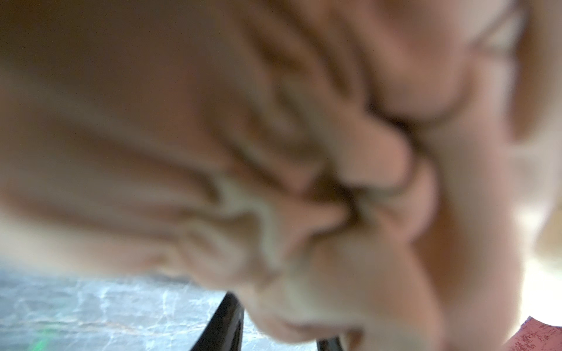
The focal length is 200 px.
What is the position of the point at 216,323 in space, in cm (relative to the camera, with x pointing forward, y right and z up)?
(6.6, -2.1, -4.7)

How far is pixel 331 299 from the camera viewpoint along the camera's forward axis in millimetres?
54

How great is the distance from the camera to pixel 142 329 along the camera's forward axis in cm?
9.2

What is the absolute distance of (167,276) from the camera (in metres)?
0.080

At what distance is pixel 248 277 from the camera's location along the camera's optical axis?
0.060m

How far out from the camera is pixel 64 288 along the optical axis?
0.069m

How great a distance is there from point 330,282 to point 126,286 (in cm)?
7.8

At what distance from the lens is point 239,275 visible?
0.061 meters

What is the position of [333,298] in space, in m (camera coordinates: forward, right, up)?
(0.054, 0.015, -0.032)

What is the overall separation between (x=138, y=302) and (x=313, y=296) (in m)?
0.076

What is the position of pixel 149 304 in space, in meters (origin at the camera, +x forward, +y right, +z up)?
(0.085, -0.056, -0.053)

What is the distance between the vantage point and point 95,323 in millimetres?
81

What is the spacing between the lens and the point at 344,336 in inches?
2.30

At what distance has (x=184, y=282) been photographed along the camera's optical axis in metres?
0.085
